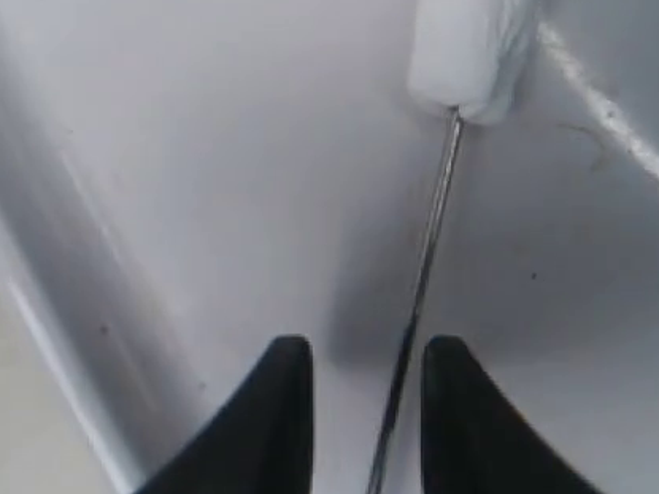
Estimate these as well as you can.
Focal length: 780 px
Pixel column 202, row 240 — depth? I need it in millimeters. 137
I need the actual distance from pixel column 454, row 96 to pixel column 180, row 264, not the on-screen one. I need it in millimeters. 56
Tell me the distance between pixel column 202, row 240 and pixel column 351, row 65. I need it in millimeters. 40
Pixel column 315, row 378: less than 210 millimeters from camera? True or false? true
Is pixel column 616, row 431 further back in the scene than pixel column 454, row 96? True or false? true
